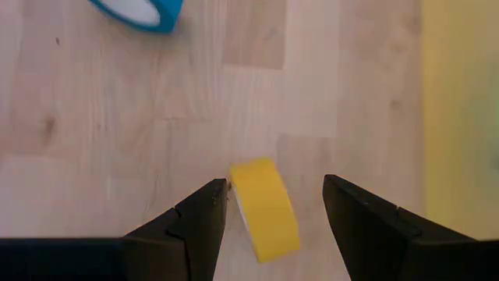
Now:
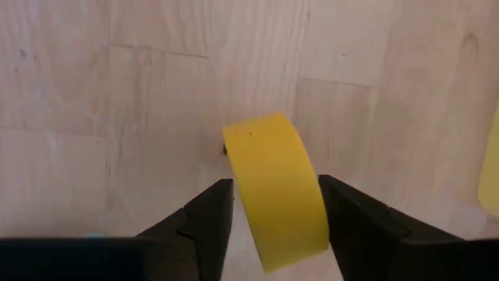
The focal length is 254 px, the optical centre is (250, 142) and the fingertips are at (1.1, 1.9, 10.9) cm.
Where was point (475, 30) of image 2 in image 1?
[398, 99]
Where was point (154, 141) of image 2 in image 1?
[179, 182]
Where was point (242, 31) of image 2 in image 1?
[239, 107]
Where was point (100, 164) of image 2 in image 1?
[140, 199]
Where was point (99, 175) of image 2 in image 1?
[139, 208]
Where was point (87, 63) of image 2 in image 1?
[138, 131]
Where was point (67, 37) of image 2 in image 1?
[127, 115]
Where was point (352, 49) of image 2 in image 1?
[313, 113]
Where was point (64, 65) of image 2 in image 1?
[123, 132]
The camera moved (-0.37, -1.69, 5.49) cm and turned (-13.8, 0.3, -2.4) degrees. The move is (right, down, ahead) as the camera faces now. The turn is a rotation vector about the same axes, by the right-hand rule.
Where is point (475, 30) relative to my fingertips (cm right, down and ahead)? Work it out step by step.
Same point in image 1: (398, 99)
Lens distortion: small
With the camera's turn undone = (398, 99) rotated by (13.8, -0.3, 2.4) degrees = (410, 39)
Shift in x = 410 - 475 = -65 px
Pixels from centre = 410 - 250 = 160 px
Depth = (focal length * move right - pixels from centre * move ahead) / shift = (254 * (-0.37) - 160 * 5.49) / (-65) = (-93.98 - 878.4) / (-65) = -972.38 / (-65) = 15.0 cm
Right of the camera = (x - centre x) * depth / focal length = (475 - 250) * 15.0 / 254 = 13.3 cm
Down from the camera = (y - centre y) * depth / focal length = (30 - 142) * 15.0 / 254 = -6.6 cm
From the fingertips = (right, down, depth) - fingertips = (13.3, -6.6, 15.0) - (1.1, 1.9, 10.9) = (12.2, -8.5, 4.1) cm
Between the fingers? no
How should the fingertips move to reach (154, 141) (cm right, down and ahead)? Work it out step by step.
Same point in image 1: (179, 182)
Lens distortion: small
With the camera's turn undone = (179, 182) rotated by (13.8, -0.3, 2.4) degrees = (178, 117)
Shift in x = 178 - 154 = 24 px
Pixels from centre = 178 - 250 = -72 px
Depth = (focal length * move right - pixels from centre * move ahead) / shift = (254 * (-0.37) - (-72) * 5.49) / 24 = (-93.98 - (-395.28)) / 24 = 301.3 / 24 = 12.6 cm
Right of the camera = (x - centre x) * depth / focal length = (154 - 250) * 12.6 / 254 = -4.8 cm
Down from the camera = (y - centre y) * depth / focal length = (141 - 142) * 12.6 / 254 = 0.0 cm
From the fingertips = (right, down, depth) - fingertips = (-4.8, 0.0, 12.6) - (1.1, 1.9, 10.9) = (-5.9, -1.9, 1.7) cm
Between the fingers? no
